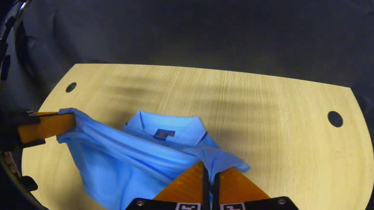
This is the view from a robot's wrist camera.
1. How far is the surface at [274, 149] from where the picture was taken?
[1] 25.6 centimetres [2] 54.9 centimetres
1
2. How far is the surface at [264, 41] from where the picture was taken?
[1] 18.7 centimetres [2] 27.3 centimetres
2
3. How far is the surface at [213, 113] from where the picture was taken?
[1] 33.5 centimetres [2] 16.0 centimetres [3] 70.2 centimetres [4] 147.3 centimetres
1
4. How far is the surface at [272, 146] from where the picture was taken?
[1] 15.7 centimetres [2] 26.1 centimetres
2
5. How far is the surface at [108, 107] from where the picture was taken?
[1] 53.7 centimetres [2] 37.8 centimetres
2
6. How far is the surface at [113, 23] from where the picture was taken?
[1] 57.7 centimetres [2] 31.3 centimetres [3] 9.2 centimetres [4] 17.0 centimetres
2
